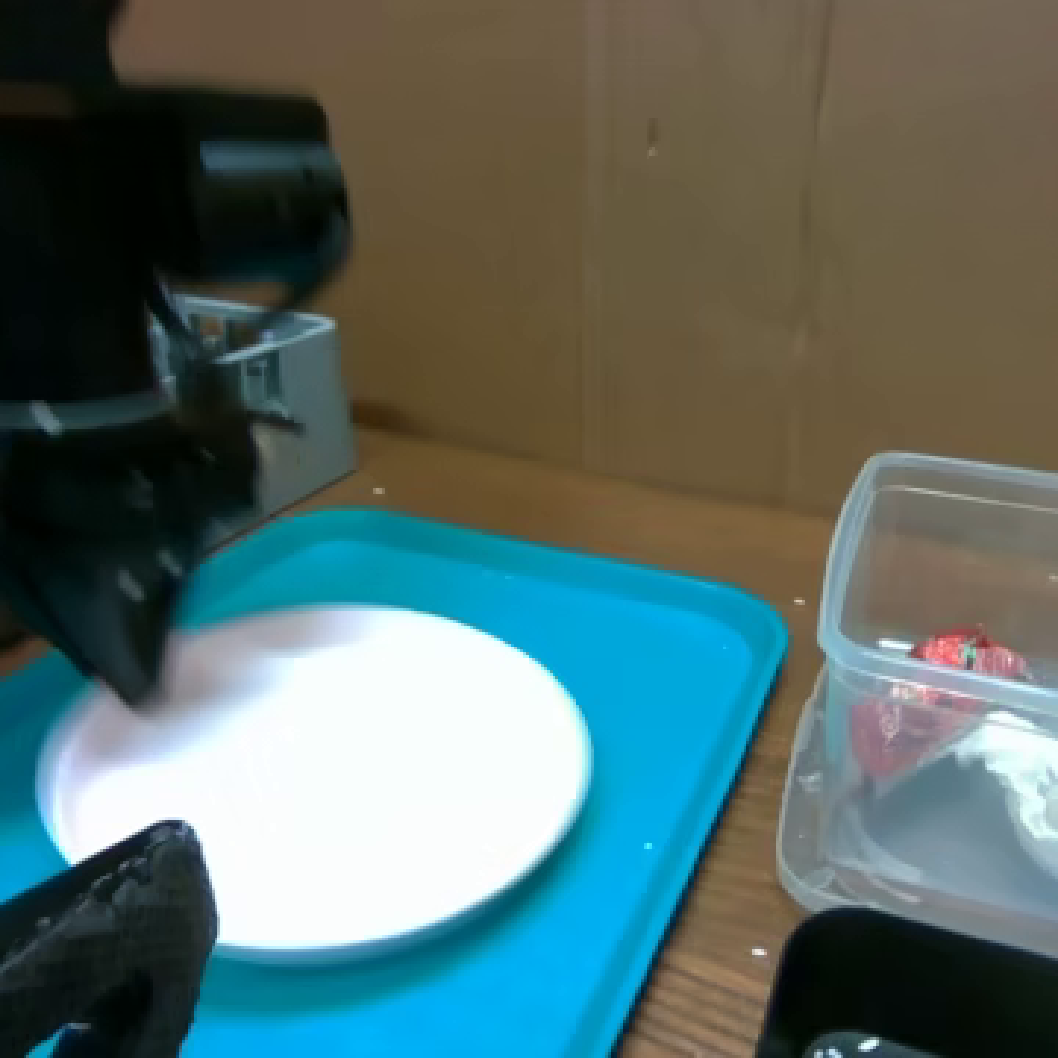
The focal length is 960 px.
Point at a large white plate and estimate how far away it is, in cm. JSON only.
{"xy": [360, 739], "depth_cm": 38.8}
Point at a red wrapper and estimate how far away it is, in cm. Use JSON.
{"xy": [915, 718], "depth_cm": 30.1}
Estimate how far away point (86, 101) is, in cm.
27.5
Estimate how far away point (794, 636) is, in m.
0.495
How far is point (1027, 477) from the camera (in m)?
0.427
